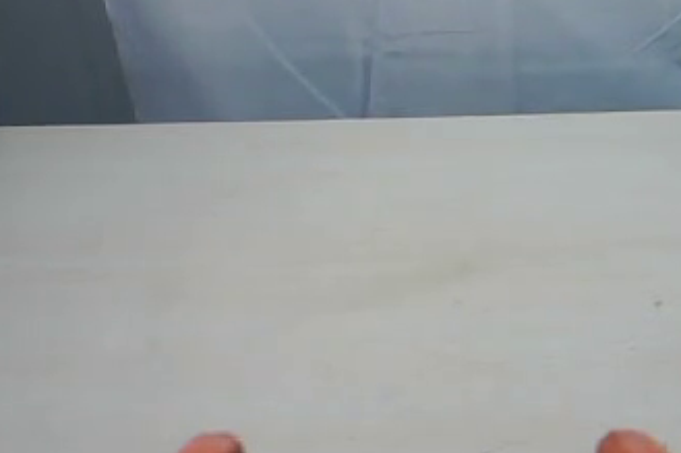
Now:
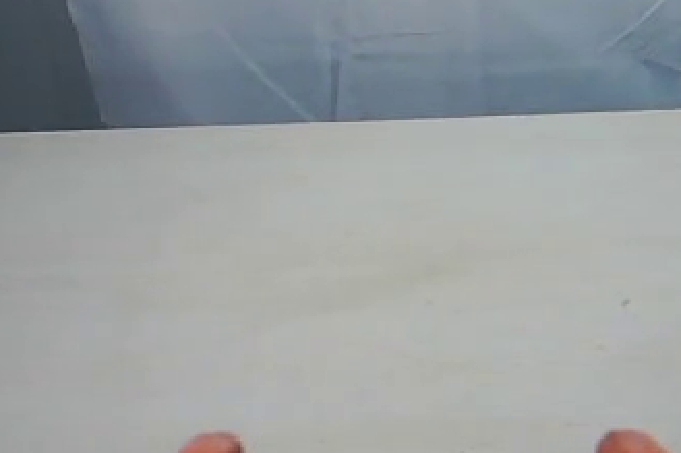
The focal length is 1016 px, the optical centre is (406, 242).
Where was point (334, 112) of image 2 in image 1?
[365, 109]
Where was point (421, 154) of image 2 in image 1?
[452, 152]
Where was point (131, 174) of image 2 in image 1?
[163, 169]
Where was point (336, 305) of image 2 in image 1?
[366, 302]
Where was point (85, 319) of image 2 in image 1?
[118, 312]
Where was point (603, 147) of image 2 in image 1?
[636, 148]
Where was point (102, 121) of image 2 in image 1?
[135, 115]
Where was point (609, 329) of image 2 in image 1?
[641, 331]
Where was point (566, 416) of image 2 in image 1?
[597, 418]
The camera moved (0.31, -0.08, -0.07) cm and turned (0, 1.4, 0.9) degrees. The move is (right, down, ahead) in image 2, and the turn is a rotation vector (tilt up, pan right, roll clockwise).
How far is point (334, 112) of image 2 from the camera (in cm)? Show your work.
Match in image 1: (365, 109)
Lens distortion: small
With the camera's turn undone = (365, 109) rotated by (0, -1.4, -0.9) degrees = (338, 110)
Parallax in x = 338 - 334 = 4 px, too small to triangulate
Depth ≈ 77.6 cm
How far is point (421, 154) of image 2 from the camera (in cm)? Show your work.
Match in image 1: (452, 152)
Lens distortion: small
With the camera's turn undone = (452, 152) rotated by (0, -1.4, -0.9) degrees = (426, 152)
Parallax in x = 426 - 421 = 5 px, too small to triangulate
Depth ≈ 64.5 cm
